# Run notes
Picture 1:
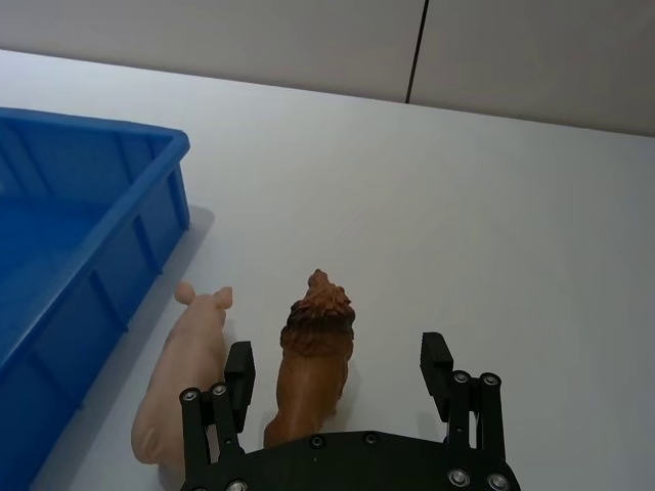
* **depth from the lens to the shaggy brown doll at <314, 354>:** 7 inches.
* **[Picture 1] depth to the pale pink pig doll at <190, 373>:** 7 inches.
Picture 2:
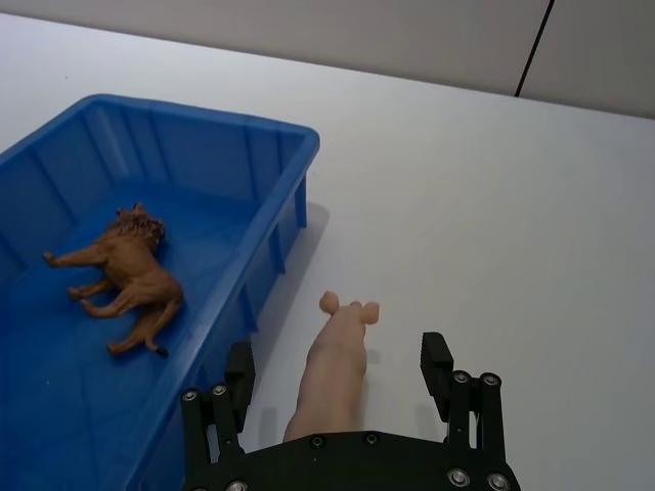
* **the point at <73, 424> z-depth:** 8 inches.
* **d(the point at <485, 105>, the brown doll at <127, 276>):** 15 inches.
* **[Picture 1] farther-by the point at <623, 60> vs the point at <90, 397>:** 8 inches.
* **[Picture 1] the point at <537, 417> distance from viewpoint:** 8 inches.
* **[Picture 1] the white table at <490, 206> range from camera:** 14 inches.
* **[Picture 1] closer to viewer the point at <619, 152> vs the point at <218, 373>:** The point at <218, 373>.
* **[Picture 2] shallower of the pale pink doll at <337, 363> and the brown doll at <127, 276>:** The pale pink doll.
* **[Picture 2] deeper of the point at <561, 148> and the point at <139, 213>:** The point at <561, 148>.
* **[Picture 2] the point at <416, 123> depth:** 16 inches.
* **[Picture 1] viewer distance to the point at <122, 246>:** 9 inches.
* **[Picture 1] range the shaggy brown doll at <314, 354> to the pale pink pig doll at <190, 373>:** 2 inches.
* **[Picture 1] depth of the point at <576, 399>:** 9 inches.
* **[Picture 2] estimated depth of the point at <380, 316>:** 10 inches.
